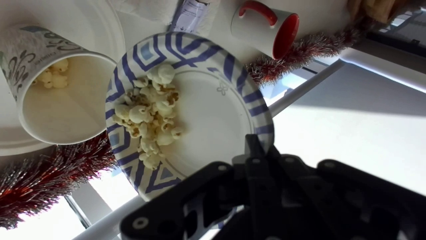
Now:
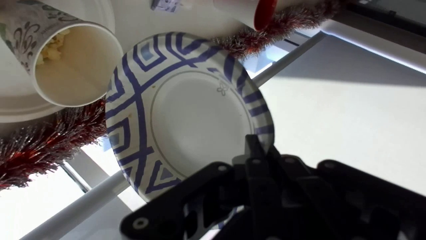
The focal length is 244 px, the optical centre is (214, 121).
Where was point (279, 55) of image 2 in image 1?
[297, 83]
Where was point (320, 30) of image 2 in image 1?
[339, 58]
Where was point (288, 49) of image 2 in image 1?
[306, 77]
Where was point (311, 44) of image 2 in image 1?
[330, 72]
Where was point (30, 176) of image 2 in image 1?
[20, 216]
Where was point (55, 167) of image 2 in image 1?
[49, 205]
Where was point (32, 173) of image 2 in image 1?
[23, 212]
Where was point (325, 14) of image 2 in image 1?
[345, 43]
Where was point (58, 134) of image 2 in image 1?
[55, 168]
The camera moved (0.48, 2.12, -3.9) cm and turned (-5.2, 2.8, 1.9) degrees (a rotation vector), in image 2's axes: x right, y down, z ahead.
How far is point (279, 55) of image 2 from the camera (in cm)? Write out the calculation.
Same point in image 1: (297, 83)
Lens distortion: small
Corrected for the turn = (297, 83) rotated by (5.2, -2.8, -1.9) degrees = (284, 58)
Parallax in x = 284 - 279 = 5 px, too small to triangulate
Estimated depth ≈ 97.7 cm
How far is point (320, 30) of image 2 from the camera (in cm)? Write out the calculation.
Same point in image 1: (339, 58)
Lens distortion: small
Corrected for the turn = (339, 58) rotated by (5.2, -2.8, -1.9) degrees = (325, 32)
Parallax in x = 325 - 320 = 5 px, too small to triangulate
Estimated depth ≈ 112.0 cm
